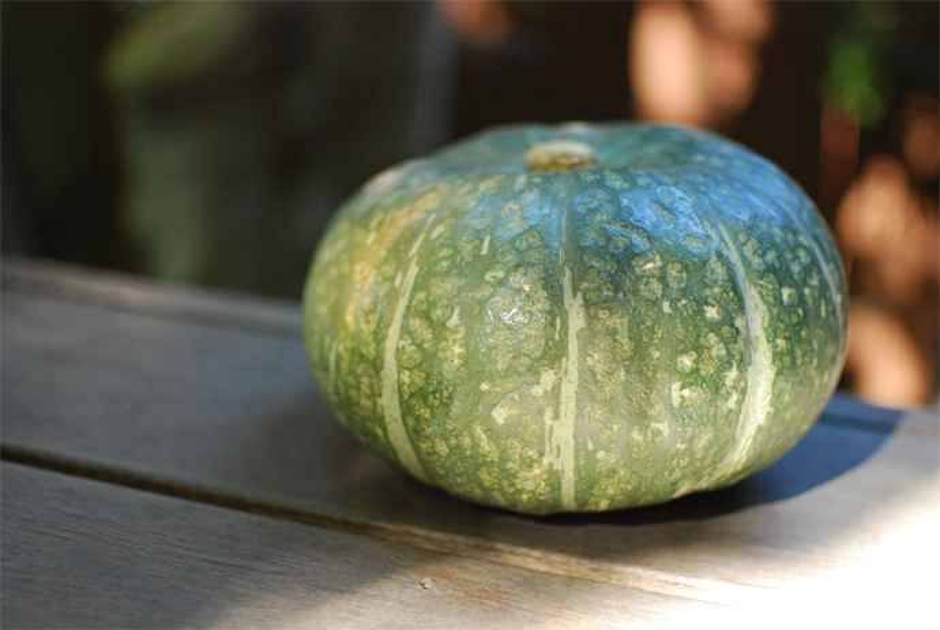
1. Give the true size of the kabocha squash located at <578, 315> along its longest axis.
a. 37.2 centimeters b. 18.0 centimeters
b
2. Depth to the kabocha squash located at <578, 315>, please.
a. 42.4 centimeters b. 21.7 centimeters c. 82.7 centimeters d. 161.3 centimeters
a
